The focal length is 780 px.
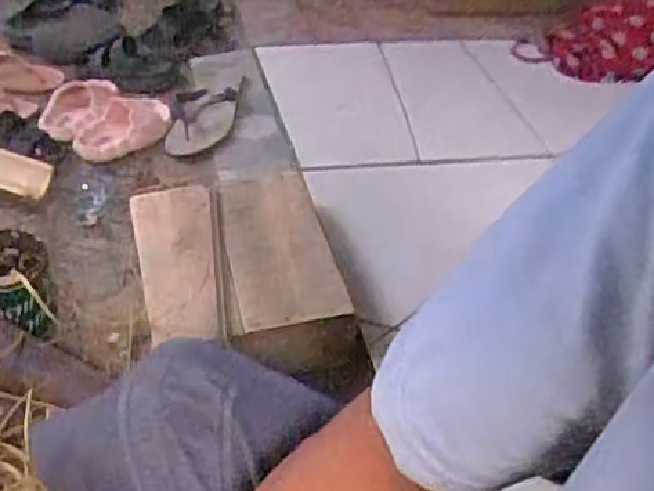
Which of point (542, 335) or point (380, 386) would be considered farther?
point (380, 386)

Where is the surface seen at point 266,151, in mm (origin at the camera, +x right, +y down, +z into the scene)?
(-98, -148, 1249)

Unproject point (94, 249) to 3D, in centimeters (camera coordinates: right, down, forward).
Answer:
(-32.5, 0.5, 106.7)

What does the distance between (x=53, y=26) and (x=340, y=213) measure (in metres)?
0.729

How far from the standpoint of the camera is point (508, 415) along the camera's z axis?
1.023 ft

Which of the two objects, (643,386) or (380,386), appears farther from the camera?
(380,386)

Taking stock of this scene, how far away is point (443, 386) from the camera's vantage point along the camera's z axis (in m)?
0.339

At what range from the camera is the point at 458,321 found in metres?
0.341

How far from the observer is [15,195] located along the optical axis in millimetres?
1085

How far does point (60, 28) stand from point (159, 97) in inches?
13.82

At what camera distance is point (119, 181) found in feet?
3.847

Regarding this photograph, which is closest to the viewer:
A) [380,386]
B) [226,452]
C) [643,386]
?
[643,386]

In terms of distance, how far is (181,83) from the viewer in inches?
51.63

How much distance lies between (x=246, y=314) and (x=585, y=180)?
0.632 m

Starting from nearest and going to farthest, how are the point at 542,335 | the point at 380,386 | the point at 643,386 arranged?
the point at 643,386
the point at 542,335
the point at 380,386

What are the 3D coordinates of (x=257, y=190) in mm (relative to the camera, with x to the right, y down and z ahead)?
(-95, -75, 1066)

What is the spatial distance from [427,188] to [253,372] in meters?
0.765

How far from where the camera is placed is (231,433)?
0.431 meters

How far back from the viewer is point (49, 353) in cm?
84.5

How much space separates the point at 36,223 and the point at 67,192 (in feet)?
0.238

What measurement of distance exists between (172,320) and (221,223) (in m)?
0.177

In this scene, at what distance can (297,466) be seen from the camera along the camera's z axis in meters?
0.370

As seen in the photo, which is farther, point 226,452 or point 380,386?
point 226,452
